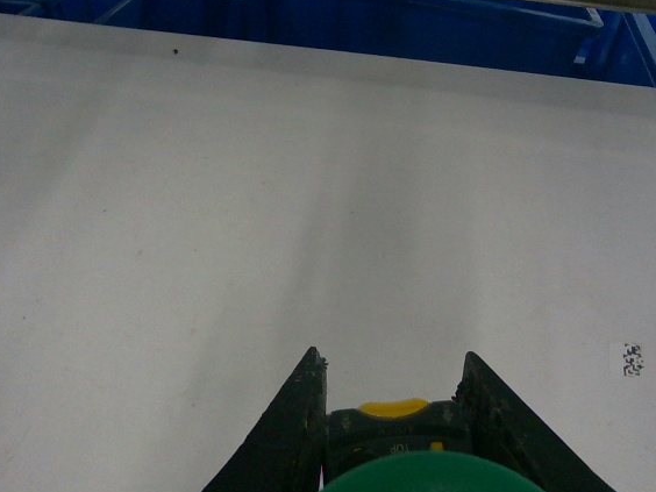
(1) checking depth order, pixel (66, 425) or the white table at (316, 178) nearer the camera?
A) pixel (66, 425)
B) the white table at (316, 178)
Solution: A
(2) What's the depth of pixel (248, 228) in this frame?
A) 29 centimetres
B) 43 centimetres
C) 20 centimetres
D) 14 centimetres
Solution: A
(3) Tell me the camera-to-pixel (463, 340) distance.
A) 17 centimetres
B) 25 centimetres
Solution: B
